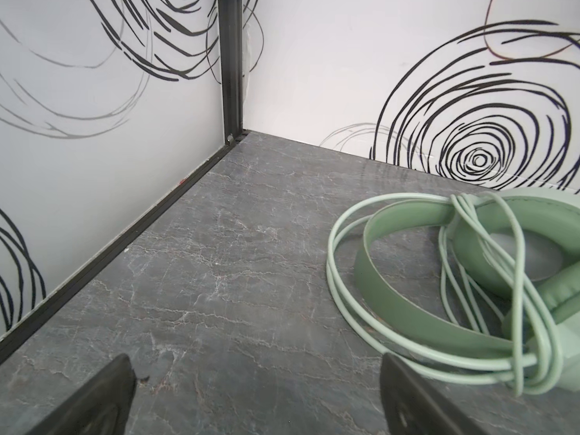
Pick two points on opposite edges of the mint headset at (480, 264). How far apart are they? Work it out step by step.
Real size ≈ 15.3 cm
Opposite edges: (480, 194), (480, 384)
Size in the image = 384 - 194 = 190 px
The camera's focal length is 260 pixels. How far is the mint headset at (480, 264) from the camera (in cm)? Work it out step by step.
Depth = focal length * real size / size in the image = 260 * 15.3 / 190 = 20.9 cm
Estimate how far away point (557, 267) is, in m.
0.20
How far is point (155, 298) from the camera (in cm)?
24.0
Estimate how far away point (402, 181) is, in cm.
39.9
